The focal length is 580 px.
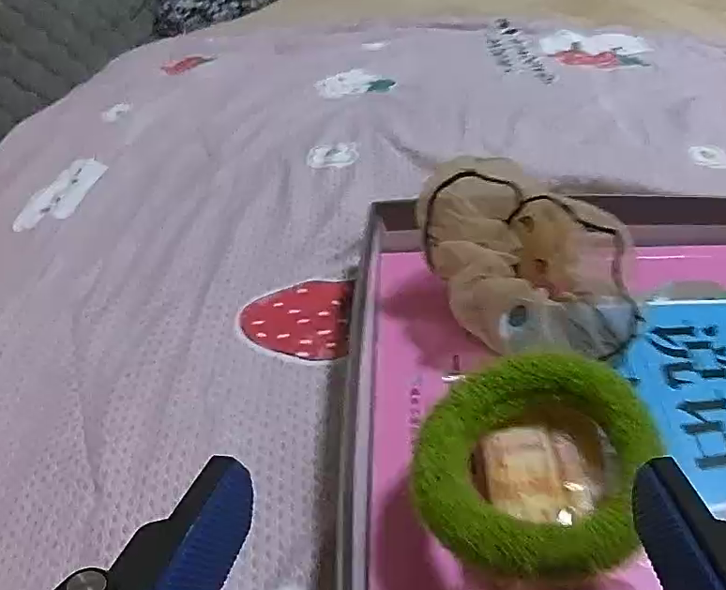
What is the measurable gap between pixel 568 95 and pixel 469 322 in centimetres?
32.0

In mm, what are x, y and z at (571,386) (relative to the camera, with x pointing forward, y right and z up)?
(168, 63, -28)

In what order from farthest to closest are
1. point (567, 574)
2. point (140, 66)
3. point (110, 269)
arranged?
point (140, 66) > point (110, 269) > point (567, 574)

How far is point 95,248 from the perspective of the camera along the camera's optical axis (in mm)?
328

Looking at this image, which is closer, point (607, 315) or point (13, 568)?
point (13, 568)

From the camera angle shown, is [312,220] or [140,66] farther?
[140,66]

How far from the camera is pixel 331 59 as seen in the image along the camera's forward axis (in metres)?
0.569

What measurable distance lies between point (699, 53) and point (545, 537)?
2.209 feet

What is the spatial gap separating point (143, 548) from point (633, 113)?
0.456 m

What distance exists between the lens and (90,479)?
201mm

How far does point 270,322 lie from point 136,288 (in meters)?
0.084

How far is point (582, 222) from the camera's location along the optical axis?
0.239 meters

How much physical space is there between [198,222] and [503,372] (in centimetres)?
22.8

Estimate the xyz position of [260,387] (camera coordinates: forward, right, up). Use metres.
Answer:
(0.237, -0.043, -0.038)

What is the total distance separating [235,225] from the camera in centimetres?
33.2

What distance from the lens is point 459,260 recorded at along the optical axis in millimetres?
233

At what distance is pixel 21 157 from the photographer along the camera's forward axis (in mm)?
448

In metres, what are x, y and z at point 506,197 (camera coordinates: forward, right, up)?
(0.242, 0.061, 0.042)

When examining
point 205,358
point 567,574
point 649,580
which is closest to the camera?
point 567,574

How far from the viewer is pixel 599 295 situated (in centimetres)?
22.6

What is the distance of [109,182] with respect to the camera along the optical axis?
39.3 centimetres

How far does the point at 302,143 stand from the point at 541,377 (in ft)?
0.942

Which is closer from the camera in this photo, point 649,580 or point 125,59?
point 649,580
